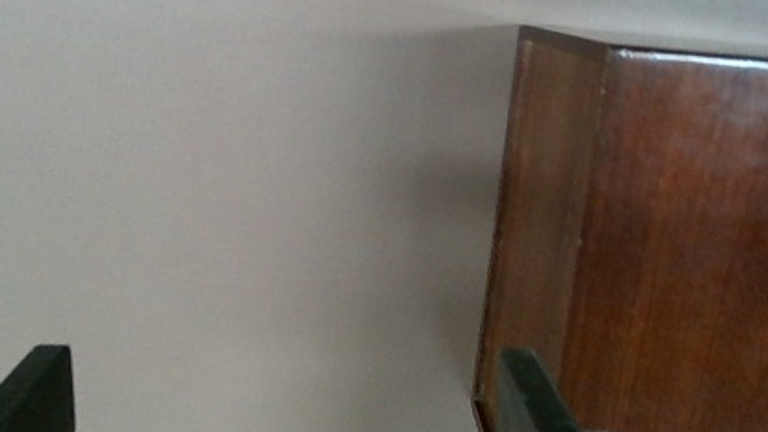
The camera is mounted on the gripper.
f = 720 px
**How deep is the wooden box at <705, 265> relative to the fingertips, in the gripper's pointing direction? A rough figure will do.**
~24 centimetres

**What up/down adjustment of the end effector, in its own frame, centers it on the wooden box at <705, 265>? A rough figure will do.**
5 centimetres down

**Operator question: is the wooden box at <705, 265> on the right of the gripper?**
yep

